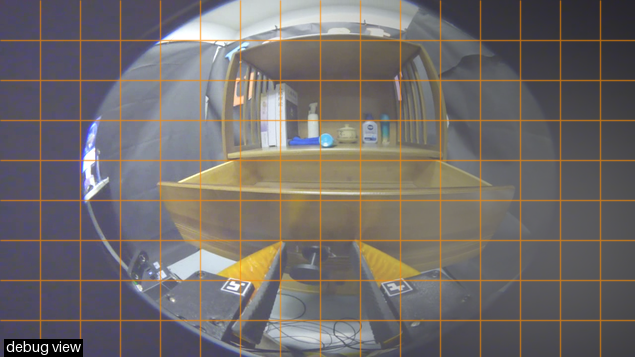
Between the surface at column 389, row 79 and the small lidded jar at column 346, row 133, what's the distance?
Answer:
About 38.0 centimetres
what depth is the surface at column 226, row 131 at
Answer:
About 33.3 centimetres
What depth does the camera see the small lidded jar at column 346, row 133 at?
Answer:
About 56.9 centimetres
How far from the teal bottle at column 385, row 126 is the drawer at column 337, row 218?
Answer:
About 60.5 centimetres
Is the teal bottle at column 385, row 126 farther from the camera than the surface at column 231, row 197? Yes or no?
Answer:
Yes
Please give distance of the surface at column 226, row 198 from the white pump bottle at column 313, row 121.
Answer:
About 54.8 centimetres
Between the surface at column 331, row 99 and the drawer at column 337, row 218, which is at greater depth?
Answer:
The surface at column 331, row 99
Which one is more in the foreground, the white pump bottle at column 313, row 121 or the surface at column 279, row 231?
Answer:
The surface at column 279, row 231
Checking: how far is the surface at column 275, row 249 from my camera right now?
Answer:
About 12.7 centimetres
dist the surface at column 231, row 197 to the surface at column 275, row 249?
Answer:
About 7.0 centimetres
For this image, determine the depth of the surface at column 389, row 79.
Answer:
About 52.0 centimetres
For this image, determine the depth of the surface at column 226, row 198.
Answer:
About 13.7 centimetres
